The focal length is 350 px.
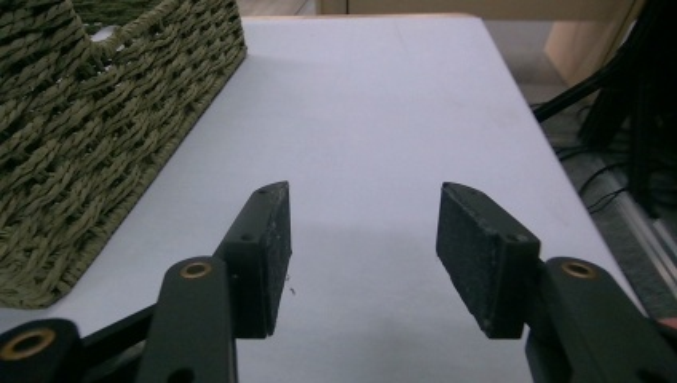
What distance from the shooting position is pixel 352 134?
26.2cm

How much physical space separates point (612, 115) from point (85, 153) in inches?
59.49

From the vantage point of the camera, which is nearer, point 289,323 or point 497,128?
point 289,323

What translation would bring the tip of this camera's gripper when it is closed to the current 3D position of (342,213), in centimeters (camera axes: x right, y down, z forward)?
(-0.6, 0.6, 9.3)

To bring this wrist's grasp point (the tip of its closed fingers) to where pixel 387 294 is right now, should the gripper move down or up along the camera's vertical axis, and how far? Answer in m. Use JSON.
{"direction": "down", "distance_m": 0.043}

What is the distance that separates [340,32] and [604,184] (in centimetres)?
119.1

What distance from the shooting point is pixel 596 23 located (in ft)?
4.624

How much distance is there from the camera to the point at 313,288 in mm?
171

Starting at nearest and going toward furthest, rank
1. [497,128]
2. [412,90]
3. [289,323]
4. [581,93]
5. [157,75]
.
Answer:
[289,323] < [157,75] < [497,128] < [412,90] < [581,93]

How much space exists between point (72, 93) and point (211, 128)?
0.370ft

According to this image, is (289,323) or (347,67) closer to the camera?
(289,323)

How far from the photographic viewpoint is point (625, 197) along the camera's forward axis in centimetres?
111.5

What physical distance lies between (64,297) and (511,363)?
0.211 m

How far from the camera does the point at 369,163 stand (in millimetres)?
237

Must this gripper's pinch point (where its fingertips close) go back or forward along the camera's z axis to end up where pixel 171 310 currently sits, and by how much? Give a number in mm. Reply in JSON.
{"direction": "back", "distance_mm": 56}

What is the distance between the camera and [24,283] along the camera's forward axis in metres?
0.154

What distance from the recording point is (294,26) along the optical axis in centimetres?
43.4

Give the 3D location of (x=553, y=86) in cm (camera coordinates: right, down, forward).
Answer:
(100.5, -48.6, 160.8)

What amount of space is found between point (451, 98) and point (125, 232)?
25.9cm

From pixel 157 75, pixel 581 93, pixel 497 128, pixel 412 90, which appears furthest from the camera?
pixel 581 93

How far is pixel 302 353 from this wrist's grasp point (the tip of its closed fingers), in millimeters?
76

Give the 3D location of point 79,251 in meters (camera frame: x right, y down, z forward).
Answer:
(-0.134, 0.031, 0.178)

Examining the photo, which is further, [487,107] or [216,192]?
[487,107]

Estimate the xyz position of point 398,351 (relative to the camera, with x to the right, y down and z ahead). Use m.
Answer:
(0.026, 0.068, 0.146)

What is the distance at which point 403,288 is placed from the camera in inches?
6.64

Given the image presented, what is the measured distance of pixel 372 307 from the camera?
16.2 cm

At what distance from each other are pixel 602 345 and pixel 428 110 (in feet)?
0.821
